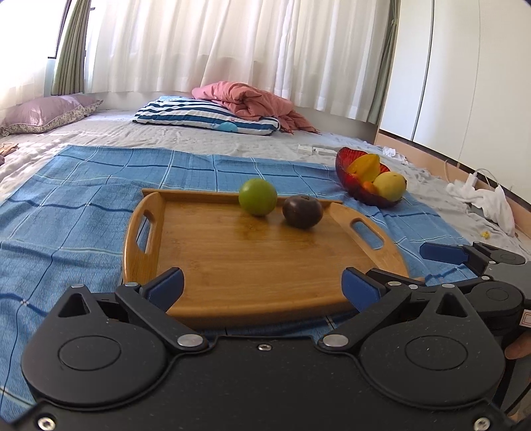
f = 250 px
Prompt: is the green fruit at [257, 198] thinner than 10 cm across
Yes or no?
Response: yes

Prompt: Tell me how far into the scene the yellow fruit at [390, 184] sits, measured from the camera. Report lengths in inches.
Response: It's 21.7 in away.

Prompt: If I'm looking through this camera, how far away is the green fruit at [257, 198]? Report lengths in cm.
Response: I'd estimate 36.5 cm.

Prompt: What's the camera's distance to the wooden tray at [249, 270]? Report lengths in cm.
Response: The camera is 28.5 cm from the wooden tray at [249, 270].

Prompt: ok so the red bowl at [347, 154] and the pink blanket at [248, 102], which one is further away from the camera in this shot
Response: The pink blanket is further away.

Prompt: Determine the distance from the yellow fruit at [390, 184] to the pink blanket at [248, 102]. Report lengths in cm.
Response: I get 80.1 cm.

